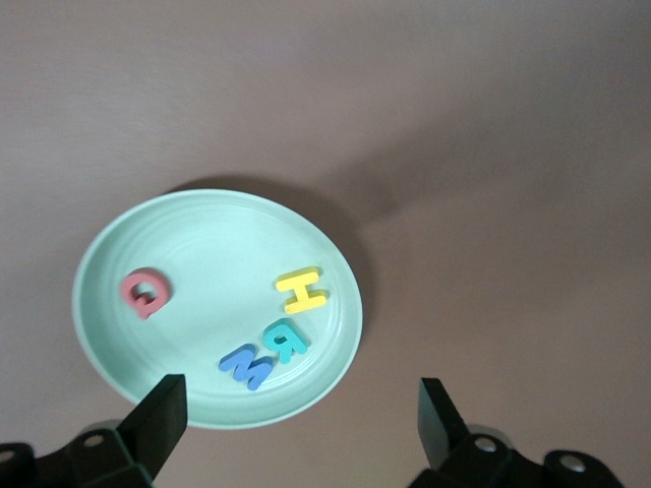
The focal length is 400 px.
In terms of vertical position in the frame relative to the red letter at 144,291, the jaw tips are further down.
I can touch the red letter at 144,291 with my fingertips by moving 12.4 centimetres left, 2.0 centimetres up and 12.4 centimetres forward.
